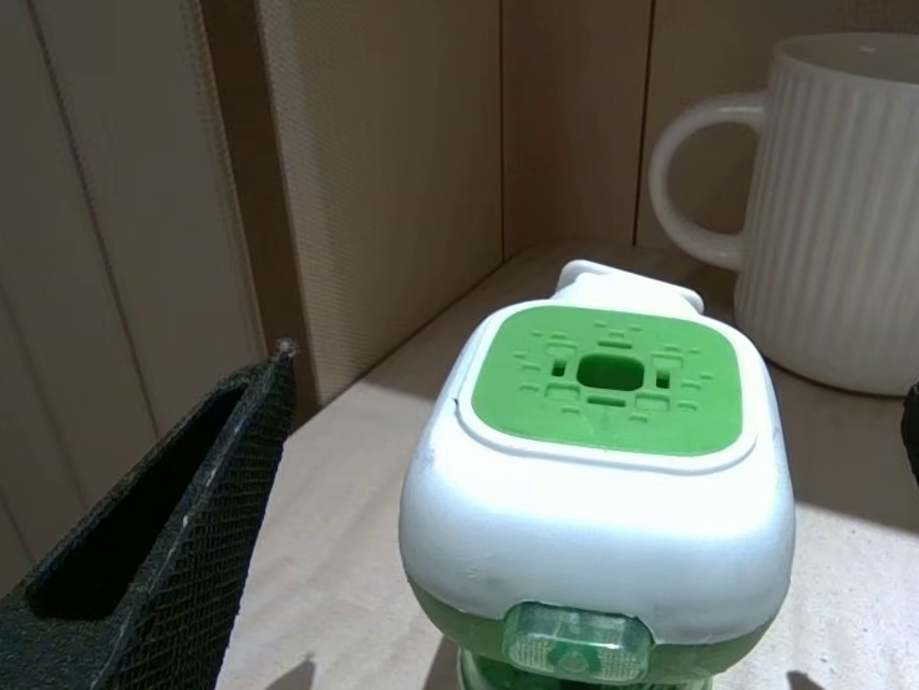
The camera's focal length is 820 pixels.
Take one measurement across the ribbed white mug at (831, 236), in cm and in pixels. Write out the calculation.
Physical size ≈ 12.3 cm
Opposite edges: (782, 365), (910, 36)
Size in pixels = √((910 - 782)² + (365 - 36)²) = 353 px
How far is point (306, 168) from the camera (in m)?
0.217
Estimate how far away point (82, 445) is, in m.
0.693
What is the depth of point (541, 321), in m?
0.121
